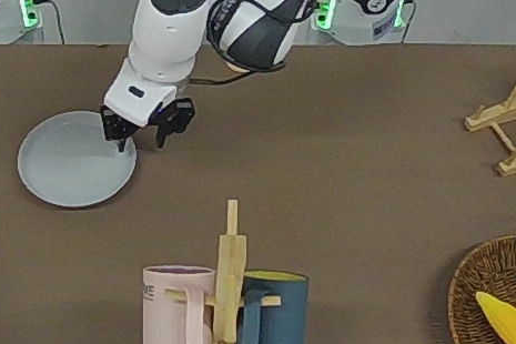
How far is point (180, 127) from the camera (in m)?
1.04
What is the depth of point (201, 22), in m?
0.79
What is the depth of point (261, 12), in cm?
82.5
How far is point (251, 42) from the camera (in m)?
0.83
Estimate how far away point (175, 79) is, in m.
0.86
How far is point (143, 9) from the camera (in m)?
0.79
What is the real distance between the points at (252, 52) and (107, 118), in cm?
24.6
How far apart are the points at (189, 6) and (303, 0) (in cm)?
15.5
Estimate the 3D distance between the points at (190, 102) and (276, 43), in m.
0.21
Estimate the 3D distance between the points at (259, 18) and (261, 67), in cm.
6.6
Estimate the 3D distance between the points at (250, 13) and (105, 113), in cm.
26.5
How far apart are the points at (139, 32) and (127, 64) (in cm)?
7.8
